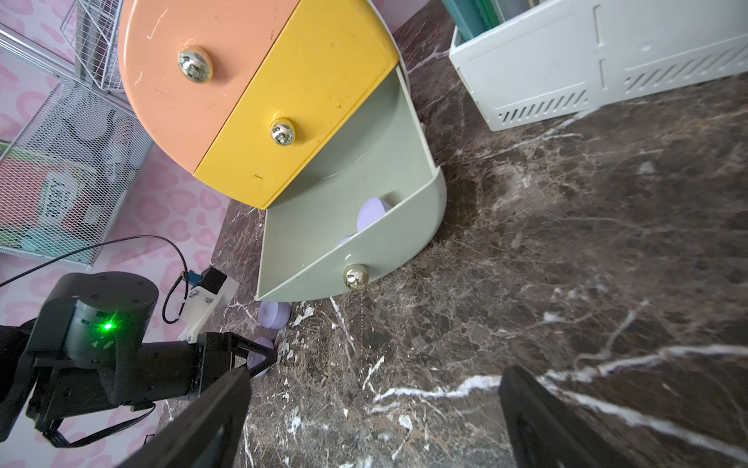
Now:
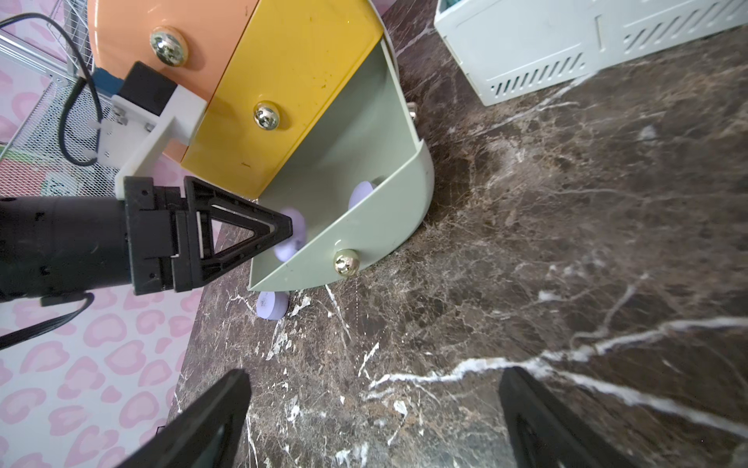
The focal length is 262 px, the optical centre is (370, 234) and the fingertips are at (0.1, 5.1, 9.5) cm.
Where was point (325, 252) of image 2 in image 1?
[335, 266]
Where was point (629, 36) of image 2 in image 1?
[630, 79]
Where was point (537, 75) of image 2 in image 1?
[543, 107]
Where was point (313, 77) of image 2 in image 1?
[330, 98]
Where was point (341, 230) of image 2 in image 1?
[353, 246]
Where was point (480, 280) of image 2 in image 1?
[486, 298]
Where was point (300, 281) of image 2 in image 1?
[309, 293]
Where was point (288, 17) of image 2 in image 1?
[310, 42]
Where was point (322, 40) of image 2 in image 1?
[341, 64]
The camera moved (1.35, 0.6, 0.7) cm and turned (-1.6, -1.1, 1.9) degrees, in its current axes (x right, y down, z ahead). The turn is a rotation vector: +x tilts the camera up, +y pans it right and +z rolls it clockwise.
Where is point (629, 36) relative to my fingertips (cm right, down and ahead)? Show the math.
Match in image 1: (630, 79)
Lens distortion: small, but non-square pixels can throw off triangulation
Depth by eye ≈ 15.7 cm
Right of the camera ≈ 15.6 cm
Down from the camera ≈ -11.1 cm
From the fingertips = (right, down, depth) - fingertips = (15.6, -11.1, 15.7) - (0.1, 5.1, 9.5) = (15.5, -16.2, 6.2) cm
Would closing now pinch that exact spot? no
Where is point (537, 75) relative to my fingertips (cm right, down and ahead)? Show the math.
Match in image 1: (543, 107)
Lens distortion: small, but non-square pixels can throw off triangulation
Depth by eye ≈ 19.6 cm
Right of the camera ≈ 12.5 cm
Down from the camera ≈ -11.1 cm
From the fingertips = (right, down, depth) - fingertips = (12.5, -11.1, 19.6) - (0.1, 5.1, 9.5) = (12.4, -16.2, 10.1) cm
Would closing now pinch that exact spot? no
